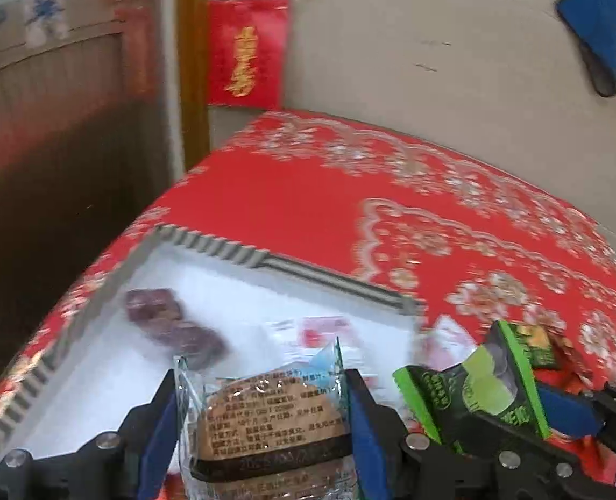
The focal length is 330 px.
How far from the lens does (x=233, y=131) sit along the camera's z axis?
738mm

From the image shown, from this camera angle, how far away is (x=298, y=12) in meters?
0.55

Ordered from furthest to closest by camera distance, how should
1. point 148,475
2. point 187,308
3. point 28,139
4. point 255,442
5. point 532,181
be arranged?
1. point 532,181
2. point 28,139
3. point 187,308
4. point 255,442
5. point 148,475

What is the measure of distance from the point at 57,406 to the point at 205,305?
0.451 feet

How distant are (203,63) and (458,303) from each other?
0.68 m

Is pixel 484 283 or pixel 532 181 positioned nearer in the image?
pixel 484 283

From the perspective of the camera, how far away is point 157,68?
55.1 cm

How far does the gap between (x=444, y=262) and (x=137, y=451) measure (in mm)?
339

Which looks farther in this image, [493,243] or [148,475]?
[493,243]

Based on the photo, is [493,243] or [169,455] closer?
[169,455]

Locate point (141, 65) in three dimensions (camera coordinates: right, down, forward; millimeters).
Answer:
(-299, -368, 506)

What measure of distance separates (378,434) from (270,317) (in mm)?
174

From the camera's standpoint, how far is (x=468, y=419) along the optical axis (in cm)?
10.7

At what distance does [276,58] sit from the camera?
1.963 feet

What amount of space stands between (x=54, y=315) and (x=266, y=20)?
0.65m

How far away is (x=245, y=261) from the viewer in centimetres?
25.8

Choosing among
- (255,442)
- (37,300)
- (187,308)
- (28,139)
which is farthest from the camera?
(37,300)

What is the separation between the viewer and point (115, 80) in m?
0.46

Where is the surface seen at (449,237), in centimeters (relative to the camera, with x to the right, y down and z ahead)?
(17.4, -1.8, 38.0)

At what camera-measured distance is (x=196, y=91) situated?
64.7 centimetres

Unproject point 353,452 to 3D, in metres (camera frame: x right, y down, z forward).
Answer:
(0.016, 0.063, 0.089)

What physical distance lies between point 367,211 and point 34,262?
0.48 m

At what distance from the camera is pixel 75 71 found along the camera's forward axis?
0.36m
